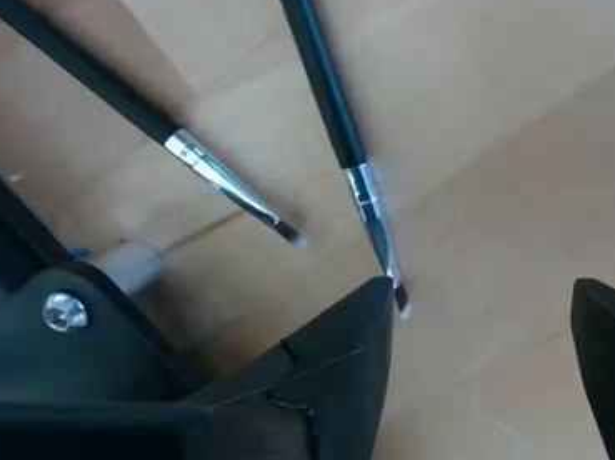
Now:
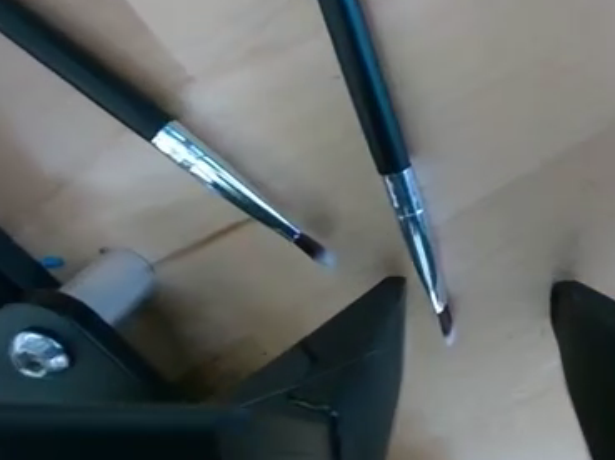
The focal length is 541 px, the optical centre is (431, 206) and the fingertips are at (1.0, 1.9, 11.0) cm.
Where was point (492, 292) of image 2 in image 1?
[445, 272]
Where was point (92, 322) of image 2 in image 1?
[111, 289]
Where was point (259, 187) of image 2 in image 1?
[247, 182]
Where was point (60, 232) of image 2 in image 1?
[89, 226]
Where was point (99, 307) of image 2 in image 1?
[116, 279]
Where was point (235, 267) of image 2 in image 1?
[229, 252]
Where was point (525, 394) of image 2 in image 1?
[482, 366]
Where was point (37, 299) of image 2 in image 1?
[67, 265]
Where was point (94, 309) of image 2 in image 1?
[113, 279]
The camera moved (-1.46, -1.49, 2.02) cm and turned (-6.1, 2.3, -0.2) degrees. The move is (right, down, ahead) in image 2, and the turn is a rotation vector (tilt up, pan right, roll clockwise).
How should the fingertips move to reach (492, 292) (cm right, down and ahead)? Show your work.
In image 1: (445, 272)
Lens distortion: small
Without the rotation = (445, 272) rotated by (6.1, -2.3, 0.2) degrees = (423, 214)
Shift in y = 214 - 292 = -78 px
Pixels from centre = 214 - 206 = 8 px
Depth = (focal length * move down - pixels from centre * move ahead) / shift = (541 * (-1.49) - 8 * 2.02) / (-78) = (-806.09 - 16.16) / (-78) = -822.25 / (-78) = 10.5 cm
Right of the camera = (x - centre x) * depth / focal length = (492 - 431) * 10.5 / 541 = 1.2 cm
Down from the camera = (y - centre y) * depth / focal length = (292 - 206) * 10.5 / 541 = 1.7 cm
From the fingertips = (right, down, depth) - fingertips = (1.2, 1.7, 10.5) - (1.0, 1.9, 11.0) = (0.2, -0.2, -0.5) cm
Between the fingers? yes
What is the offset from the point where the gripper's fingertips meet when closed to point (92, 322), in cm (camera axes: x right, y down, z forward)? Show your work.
In image 1: (111, 289)
Lens distortion: small
Without the rotation = (111, 289) rotated by (6.1, -2.3, 0.2) degrees = (84, 231)
Shift in y = 231 - 322 = -91 px
Pixels from centre = 231 - 206 = 25 px
Depth = (focal length * move down - pixels from centre * move ahead) / shift = (541 * (-1.49) - 25 * 2.02) / (-91) = (-806.09 - 50.5) / (-91) = -856.59 / (-91) = 9.4 cm
Right of the camera = (x - centre x) * depth / focal length = (92 - 431) * 9.4 / 541 = -5.9 cm
Down from the camera = (y - centre y) * depth / focal length = (322 - 206) * 9.4 / 541 = 2.0 cm
From the fingertips = (right, down, depth) - fingertips = (-5.9, 2.0, 9.4) - (1.0, 1.9, 11.0) = (-6.9, 0.1, -1.6) cm
Between the fingers? no
